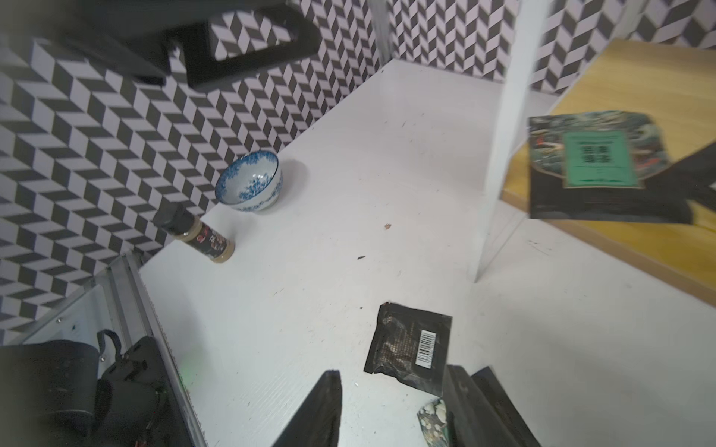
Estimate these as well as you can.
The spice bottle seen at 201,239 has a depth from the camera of 35.7 cm.
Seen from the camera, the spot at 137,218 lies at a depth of 44.8 cm.
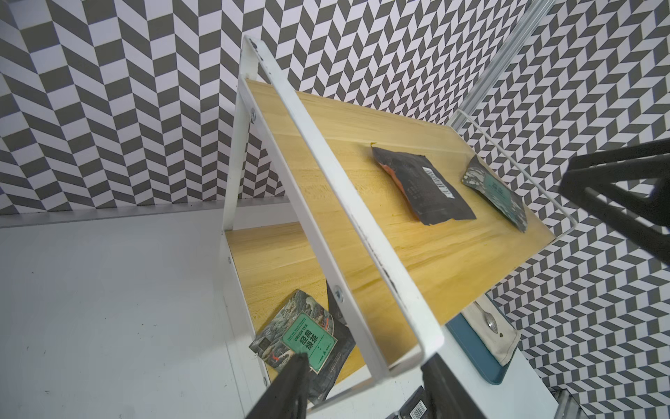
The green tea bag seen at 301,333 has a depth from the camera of 23.9 cm.
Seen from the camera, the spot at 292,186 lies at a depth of 12.5 cm.
